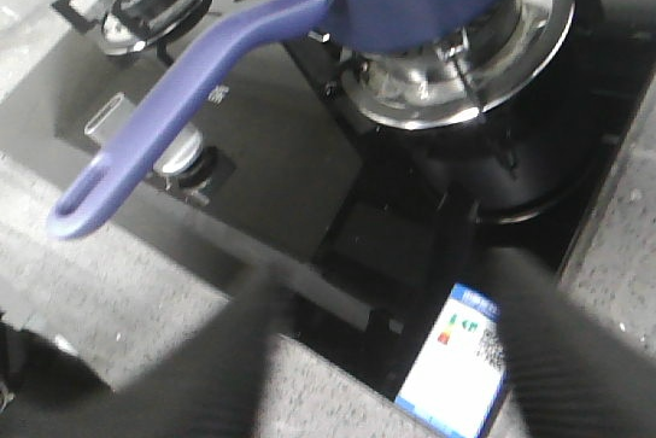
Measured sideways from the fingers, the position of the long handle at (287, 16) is 4.9 cm left.
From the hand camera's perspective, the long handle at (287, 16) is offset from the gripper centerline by 2.3 cm up.
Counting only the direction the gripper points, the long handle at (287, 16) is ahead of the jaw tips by 20.0 cm.
